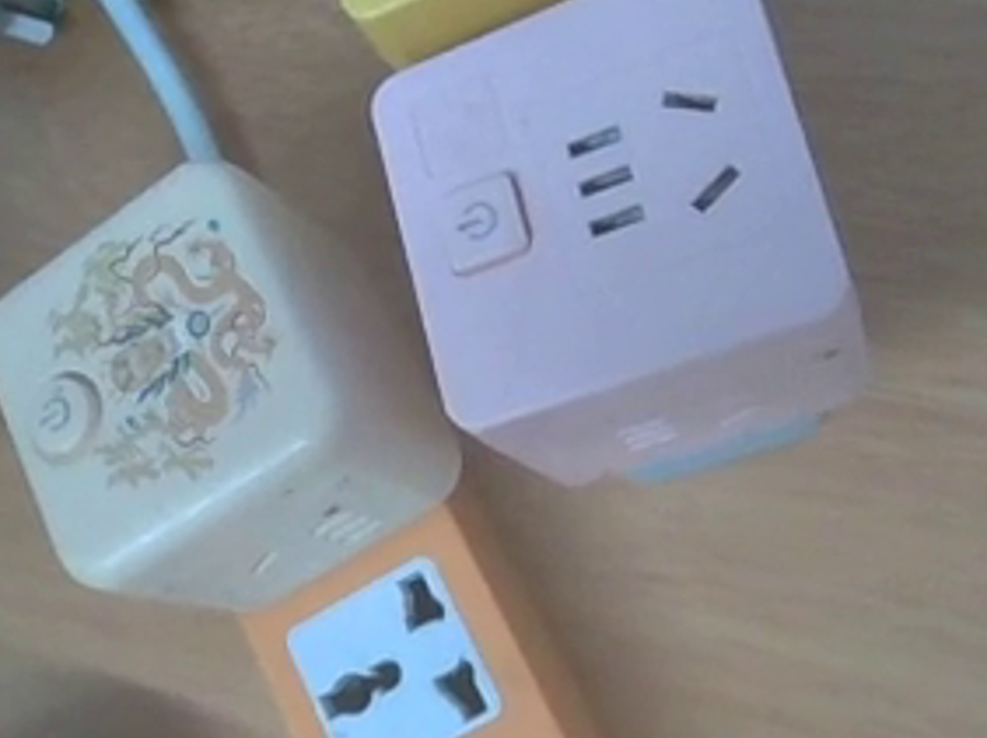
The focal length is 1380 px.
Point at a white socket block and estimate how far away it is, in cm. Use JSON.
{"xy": [222, 414], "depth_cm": 21.3}
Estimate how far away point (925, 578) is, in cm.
25.4
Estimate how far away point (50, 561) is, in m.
0.332
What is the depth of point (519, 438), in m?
0.210
